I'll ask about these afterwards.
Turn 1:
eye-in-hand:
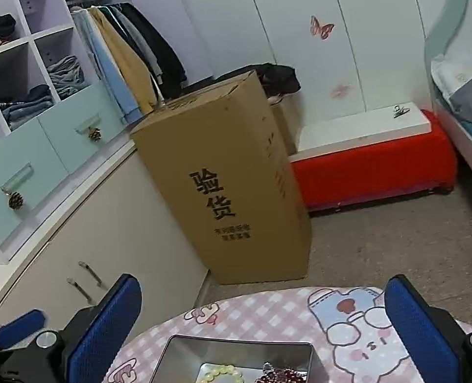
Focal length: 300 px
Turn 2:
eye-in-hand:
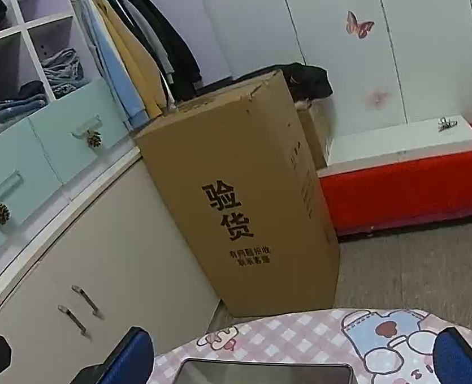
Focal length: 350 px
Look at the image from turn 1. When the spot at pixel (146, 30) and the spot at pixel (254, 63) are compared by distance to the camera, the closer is the spot at pixel (146, 30).
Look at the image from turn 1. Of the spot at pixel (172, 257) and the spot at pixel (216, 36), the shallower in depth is the spot at pixel (172, 257).
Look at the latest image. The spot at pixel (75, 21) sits 1.06 metres from the camera.
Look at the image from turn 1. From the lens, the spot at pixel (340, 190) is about 1.36 metres away.
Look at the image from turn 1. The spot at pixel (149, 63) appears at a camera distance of 1.27 metres.
